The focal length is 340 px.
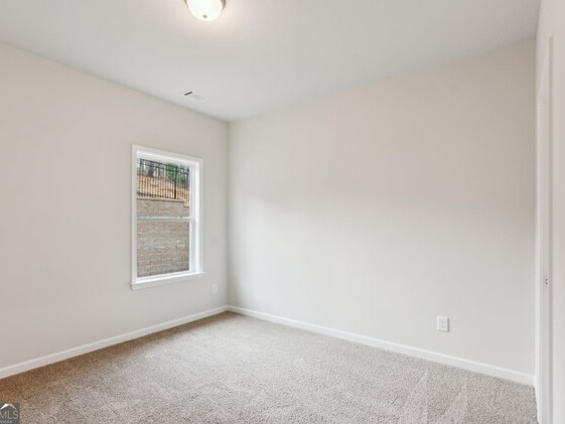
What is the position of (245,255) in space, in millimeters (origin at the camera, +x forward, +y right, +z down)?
(4454, -490, 580)

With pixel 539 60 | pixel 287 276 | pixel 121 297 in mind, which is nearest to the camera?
pixel 539 60

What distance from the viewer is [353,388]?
2530mm

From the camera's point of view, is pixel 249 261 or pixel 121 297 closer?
pixel 121 297

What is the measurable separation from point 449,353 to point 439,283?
0.60 m

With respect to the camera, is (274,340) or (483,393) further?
(274,340)

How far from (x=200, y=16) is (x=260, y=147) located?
2.20 meters

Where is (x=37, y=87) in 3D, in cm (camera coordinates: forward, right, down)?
(283, -210, -106)

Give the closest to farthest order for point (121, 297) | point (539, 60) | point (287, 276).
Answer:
point (539, 60), point (121, 297), point (287, 276)

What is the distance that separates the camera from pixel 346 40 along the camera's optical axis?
2635 millimetres

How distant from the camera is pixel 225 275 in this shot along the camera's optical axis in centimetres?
463

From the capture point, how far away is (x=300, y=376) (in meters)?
2.71

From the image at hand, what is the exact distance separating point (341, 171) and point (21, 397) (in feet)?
10.8

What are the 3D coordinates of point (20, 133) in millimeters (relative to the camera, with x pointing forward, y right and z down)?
(2719, -2159, -645)

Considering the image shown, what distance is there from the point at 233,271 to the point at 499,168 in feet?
10.6

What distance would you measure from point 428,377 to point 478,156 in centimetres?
184

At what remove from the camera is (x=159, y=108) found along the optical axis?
3789mm

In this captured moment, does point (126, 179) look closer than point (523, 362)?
No

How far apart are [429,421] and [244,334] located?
6.71ft

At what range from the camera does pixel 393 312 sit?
3251 mm

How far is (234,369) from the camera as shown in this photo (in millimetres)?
2820

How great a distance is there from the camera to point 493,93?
278 centimetres

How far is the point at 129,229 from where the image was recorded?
11.5ft
